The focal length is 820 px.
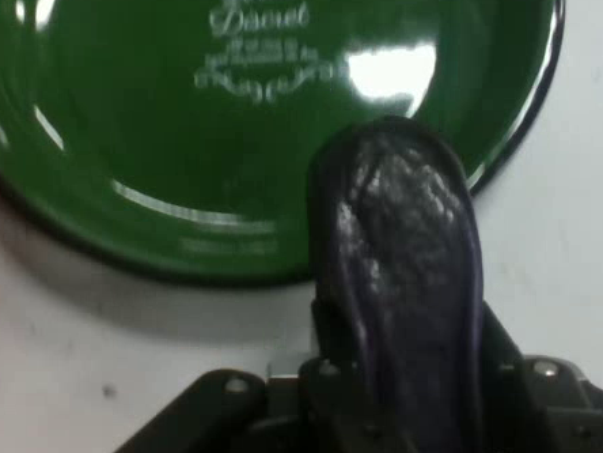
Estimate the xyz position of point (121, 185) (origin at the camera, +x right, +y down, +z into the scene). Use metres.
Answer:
(-0.065, -0.015, 0.293)

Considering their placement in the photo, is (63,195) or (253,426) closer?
(253,426)

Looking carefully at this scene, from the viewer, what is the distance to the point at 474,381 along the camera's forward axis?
0.508 feet

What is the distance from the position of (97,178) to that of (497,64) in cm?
15.1

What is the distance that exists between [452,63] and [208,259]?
0.12 metres

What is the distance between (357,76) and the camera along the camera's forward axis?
30.5 centimetres

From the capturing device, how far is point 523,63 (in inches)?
11.67

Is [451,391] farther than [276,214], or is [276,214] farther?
[276,214]

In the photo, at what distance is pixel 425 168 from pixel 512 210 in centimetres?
14.0

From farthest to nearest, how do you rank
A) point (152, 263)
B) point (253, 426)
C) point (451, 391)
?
point (152, 263)
point (451, 391)
point (253, 426)

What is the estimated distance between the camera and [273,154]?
0.30 meters

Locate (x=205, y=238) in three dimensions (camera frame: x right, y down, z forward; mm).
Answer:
(-33, 4, 285)

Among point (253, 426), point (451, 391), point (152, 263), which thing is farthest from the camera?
point (152, 263)

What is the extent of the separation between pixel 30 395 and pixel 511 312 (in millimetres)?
170

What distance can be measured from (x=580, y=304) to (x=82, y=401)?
176 mm

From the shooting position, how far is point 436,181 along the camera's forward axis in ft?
0.56

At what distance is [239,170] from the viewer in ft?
0.97

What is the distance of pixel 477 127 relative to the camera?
295 millimetres

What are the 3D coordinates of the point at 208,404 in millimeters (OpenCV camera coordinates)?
(-14, 28, 128)

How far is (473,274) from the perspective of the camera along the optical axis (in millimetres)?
164

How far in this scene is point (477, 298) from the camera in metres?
0.16

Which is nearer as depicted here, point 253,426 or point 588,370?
point 253,426
